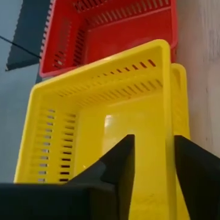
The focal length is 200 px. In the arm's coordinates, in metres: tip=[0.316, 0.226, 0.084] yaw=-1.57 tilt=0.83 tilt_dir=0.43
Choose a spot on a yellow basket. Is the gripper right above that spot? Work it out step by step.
Yellow basket: at (105, 116)
Where the gripper would land: (186, 164)
Gap right in the picture ≈ -0.082 m
Gap up in the picture ≈ 0.055 m
Picture right, in the arm's axes = (cos(yaw), sin(yaw)) = (cos(-1.57), sin(-1.57)) = (0.001, -1.000)
Picture up, in the arm's axes = (-sin(yaw), cos(yaw)) = (1.000, 0.001)
Move = gap right · picture right + gap up · picture up = -0.082 · (0.001, -1.000) + 0.055 · (1.000, 0.001) = (0.055, 0.082) m
Target = tip + move = (0.316, 0.226) + (0.055, 0.082) = (0.371, 0.308) m
Length of the move = √(0.055² + 0.082²) = 0.099 m
Lined up (within 0.02 m)? 0.099 ≥ 0.02, so no
